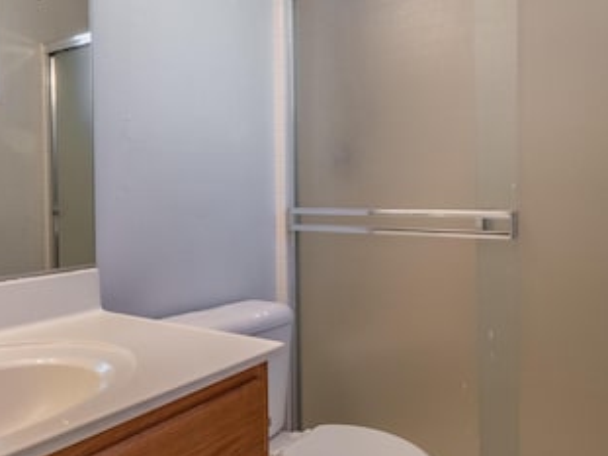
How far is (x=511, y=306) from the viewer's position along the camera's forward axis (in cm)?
168

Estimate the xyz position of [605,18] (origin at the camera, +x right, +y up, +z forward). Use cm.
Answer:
(79, 56, 150)

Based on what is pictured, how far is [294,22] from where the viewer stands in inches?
77.9

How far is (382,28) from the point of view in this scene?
1832 mm

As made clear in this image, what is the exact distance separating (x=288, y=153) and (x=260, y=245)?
0.35m

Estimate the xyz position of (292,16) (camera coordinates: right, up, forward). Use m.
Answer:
(-0.05, 0.77, 1.97)

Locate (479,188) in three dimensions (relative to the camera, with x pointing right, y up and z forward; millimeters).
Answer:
(518, 121, 1694)

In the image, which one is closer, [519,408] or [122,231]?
[122,231]

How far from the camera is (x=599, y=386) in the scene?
1583 mm

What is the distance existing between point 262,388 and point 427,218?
3.22 ft

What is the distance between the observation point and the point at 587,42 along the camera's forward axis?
1523mm

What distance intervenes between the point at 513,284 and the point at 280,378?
72 cm

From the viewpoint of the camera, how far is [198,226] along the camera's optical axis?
5.30 ft

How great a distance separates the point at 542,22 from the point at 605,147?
39cm

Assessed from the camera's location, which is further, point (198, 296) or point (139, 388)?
point (198, 296)

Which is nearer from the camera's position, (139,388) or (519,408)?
(139,388)

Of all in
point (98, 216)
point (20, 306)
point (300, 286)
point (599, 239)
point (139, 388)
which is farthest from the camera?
point (300, 286)

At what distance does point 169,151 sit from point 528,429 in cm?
129

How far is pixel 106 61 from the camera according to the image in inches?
51.3

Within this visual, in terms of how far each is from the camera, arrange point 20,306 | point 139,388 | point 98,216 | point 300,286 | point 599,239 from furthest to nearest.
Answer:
point 300,286
point 599,239
point 98,216
point 20,306
point 139,388

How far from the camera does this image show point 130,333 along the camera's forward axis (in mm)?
1075

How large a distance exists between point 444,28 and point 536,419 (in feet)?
3.88

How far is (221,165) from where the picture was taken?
5.60 ft
